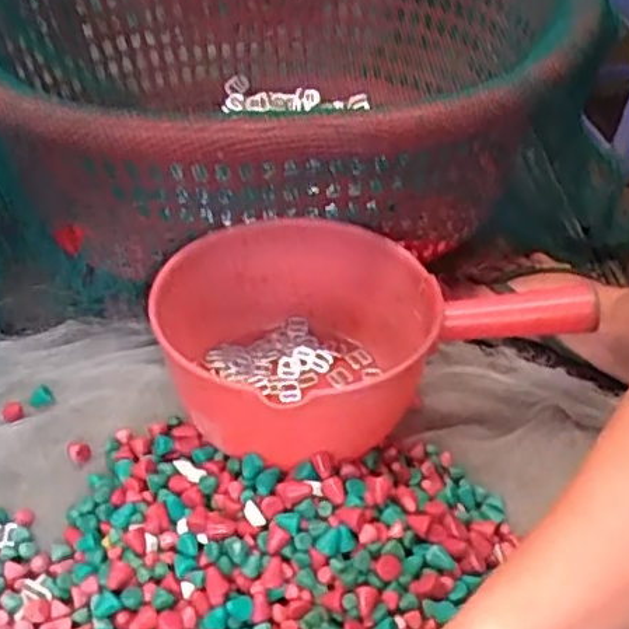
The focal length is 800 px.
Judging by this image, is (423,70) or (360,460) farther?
(423,70)

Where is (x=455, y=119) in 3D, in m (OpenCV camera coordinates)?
(0.095, -0.130, 0.530)

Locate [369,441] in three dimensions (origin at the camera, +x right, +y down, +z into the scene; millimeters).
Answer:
(37, 85, 531)

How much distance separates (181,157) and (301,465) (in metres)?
0.22

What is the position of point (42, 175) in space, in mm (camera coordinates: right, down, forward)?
(-195, -100, 580)

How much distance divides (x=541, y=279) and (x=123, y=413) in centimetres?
33.5

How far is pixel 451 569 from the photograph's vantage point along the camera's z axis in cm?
47.7

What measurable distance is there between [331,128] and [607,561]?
1.026 ft

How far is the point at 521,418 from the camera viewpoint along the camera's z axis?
0.57 m

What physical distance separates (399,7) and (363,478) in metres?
0.51

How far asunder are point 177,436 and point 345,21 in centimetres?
51.7

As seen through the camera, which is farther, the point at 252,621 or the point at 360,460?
the point at 360,460

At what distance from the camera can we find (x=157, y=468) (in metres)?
0.52

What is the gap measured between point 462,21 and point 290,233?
12.43 inches

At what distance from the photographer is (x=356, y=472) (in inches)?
20.14

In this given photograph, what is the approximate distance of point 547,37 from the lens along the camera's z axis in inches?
22.46

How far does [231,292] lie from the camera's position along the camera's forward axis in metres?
0.61

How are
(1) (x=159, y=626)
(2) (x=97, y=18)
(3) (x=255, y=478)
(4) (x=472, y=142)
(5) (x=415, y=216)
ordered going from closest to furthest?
(1) (x=159, y=626)
(3) (x=255, y=478)
(4) (x=472, y=142)
(5) (x=415, y=216)
(2) (x=97, y=18)

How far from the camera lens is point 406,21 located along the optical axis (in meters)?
0.81

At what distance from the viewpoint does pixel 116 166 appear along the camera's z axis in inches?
20.94

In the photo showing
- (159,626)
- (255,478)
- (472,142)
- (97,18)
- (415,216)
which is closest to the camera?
(159,626)

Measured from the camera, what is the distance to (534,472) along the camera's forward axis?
0.53m
